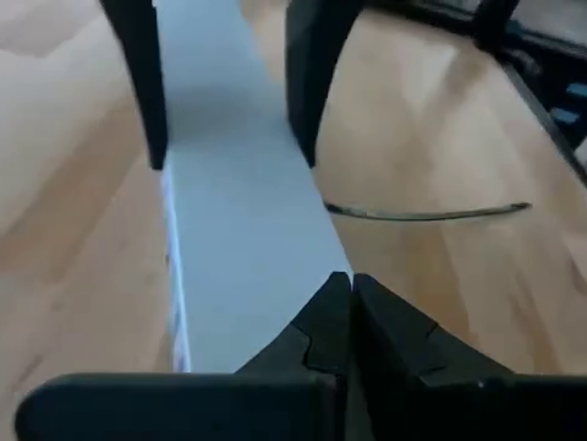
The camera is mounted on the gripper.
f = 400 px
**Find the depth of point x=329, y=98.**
32 centimetres

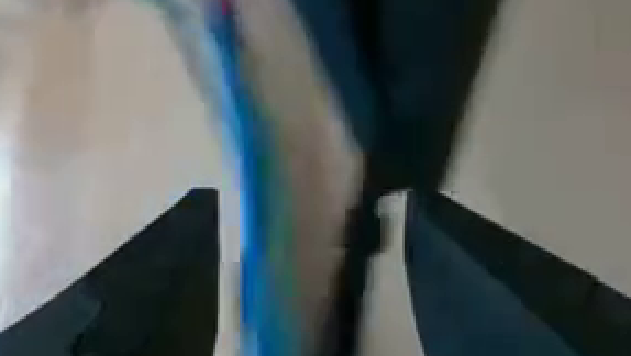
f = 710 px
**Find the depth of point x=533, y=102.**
17 centimetres

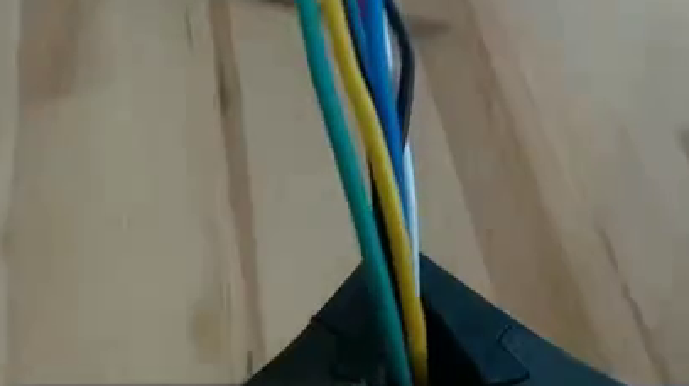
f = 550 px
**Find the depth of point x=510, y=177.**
21 centimetres

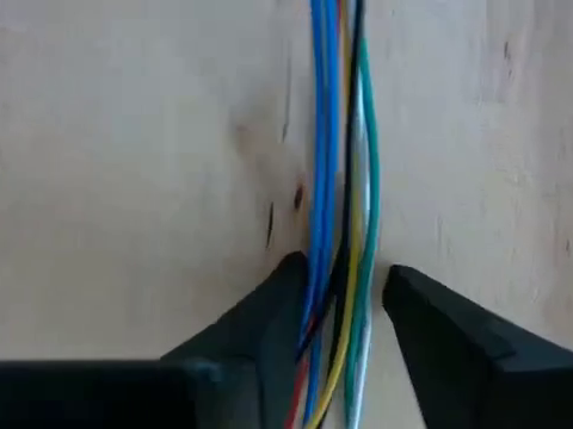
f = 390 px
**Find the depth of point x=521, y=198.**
9 centimetres

